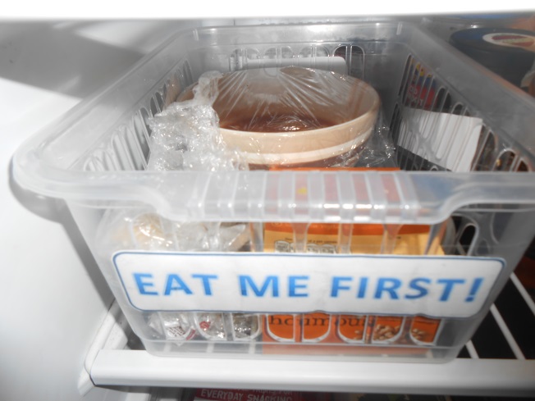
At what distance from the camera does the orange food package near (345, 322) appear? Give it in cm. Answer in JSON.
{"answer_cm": 30.2}
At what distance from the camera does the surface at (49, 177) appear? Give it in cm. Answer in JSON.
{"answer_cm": 25.8}
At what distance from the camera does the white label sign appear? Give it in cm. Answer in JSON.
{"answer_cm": 27.4}
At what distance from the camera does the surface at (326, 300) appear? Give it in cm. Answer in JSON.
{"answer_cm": 28.3}
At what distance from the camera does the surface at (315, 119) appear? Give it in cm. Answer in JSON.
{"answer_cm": 45.2}
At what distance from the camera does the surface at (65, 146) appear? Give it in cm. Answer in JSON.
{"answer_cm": 29.0}
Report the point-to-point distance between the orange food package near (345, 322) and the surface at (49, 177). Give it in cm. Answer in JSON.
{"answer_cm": 18.5}
